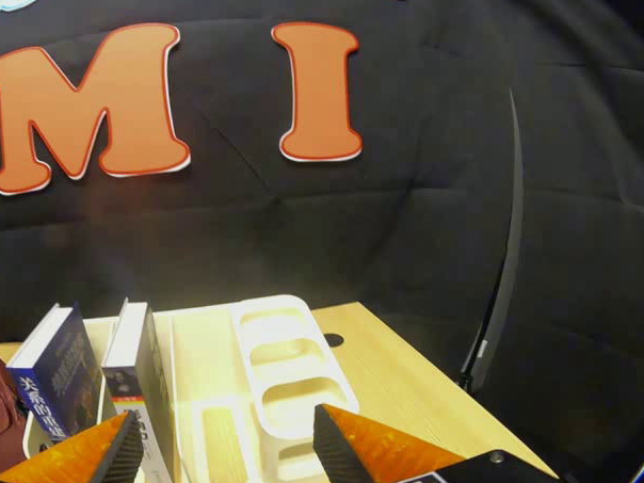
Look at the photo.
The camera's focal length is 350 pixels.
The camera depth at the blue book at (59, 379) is 0.234 m.
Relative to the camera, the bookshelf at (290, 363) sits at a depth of 0.367 m.
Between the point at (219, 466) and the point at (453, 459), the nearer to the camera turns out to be the point at (453, 459).
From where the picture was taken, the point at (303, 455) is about 0.298 m away.
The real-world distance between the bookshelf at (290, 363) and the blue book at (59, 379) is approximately 0.252 m.
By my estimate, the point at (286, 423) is 0.289 m from the camera.
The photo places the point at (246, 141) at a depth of 0.544 m.
